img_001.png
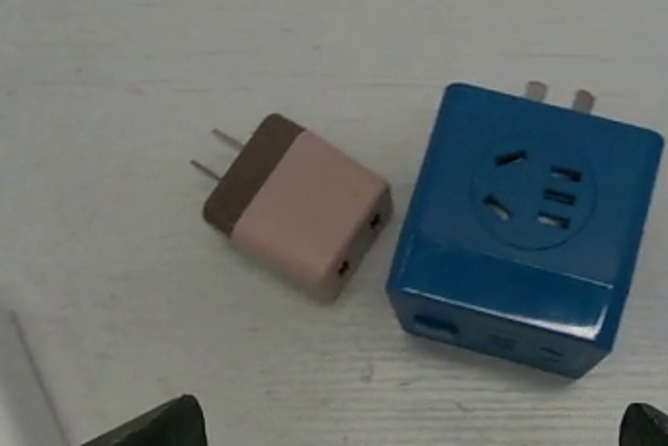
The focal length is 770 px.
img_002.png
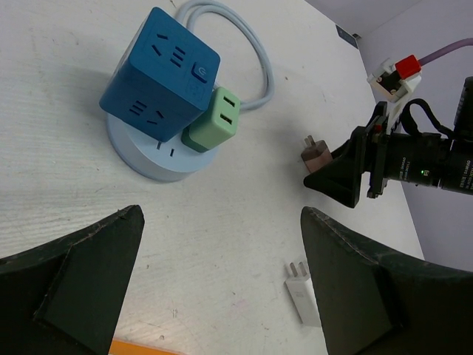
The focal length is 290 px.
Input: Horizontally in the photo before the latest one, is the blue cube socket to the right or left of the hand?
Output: right
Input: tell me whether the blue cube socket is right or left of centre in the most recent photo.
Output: left
